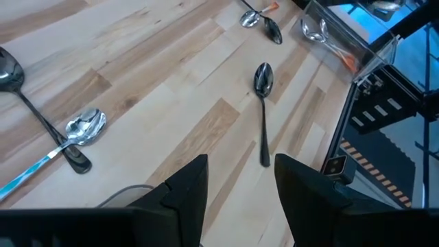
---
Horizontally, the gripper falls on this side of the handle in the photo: right
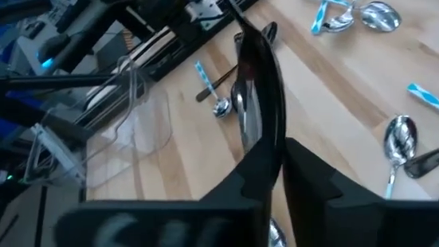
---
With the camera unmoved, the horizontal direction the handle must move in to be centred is left.
